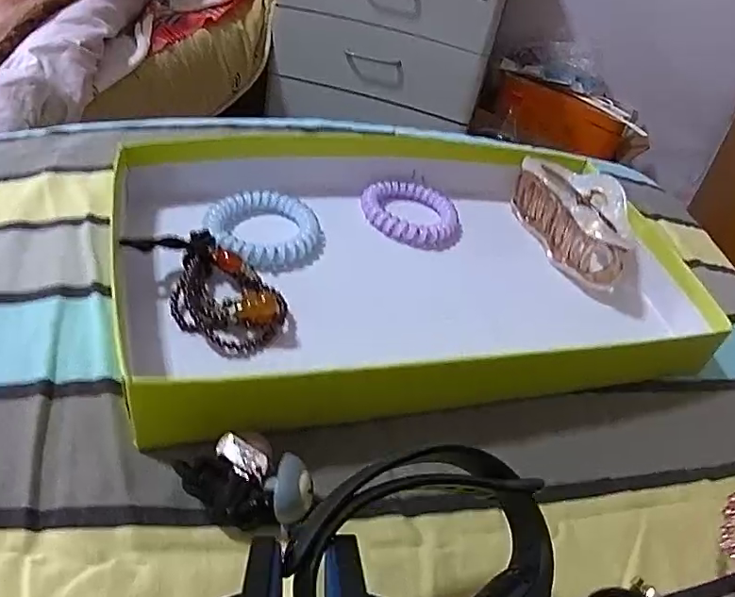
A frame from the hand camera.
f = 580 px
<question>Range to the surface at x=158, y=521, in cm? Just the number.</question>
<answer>15.5</answer>
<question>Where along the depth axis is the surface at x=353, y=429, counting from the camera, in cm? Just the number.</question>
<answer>19.8</answer>
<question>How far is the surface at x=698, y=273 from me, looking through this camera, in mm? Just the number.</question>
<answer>352</answer>
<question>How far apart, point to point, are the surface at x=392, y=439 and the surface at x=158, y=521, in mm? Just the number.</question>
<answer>85</answer>
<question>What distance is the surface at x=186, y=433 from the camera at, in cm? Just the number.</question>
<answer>17.3</answer>
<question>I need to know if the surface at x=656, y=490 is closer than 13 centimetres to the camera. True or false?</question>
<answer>false</answer>
